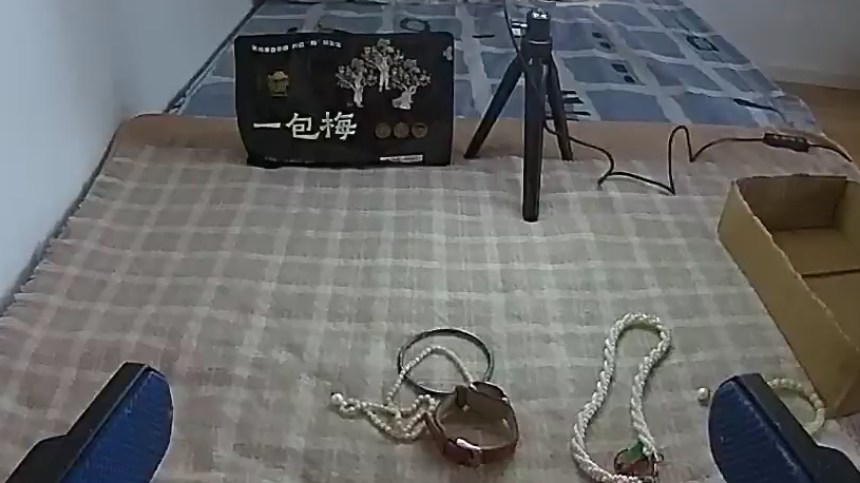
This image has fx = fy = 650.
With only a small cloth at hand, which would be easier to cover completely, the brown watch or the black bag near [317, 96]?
the brown watch
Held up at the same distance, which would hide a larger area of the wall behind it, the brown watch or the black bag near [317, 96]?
the black bag
